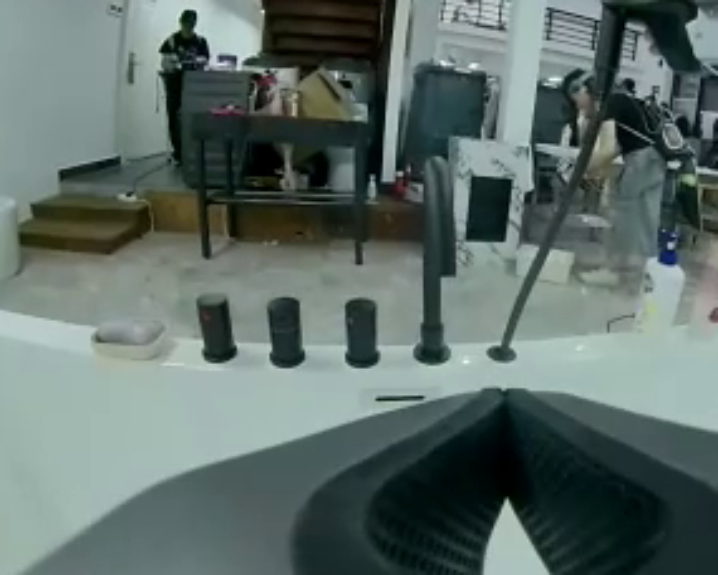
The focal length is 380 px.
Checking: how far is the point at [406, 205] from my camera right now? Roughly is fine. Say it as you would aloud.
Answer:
Two hundred fifty-seven centimetres
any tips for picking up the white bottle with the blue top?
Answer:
Grip it gently around the body and keep it upright so nothing spills.
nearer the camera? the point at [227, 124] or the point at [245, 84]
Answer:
The point at [227, 124]
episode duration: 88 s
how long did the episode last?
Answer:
88 seconds
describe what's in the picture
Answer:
A gripper reaches over a white tub rim with black fixtures, with a dark table, wooden steps and two people in the room behind it.
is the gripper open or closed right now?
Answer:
The gripper looks closed, with its fingertips meeting at the front.
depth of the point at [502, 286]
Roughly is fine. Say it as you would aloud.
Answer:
Two hundred three centimetres
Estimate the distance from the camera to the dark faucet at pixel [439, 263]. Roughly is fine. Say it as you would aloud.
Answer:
Twenty-nine centimetres
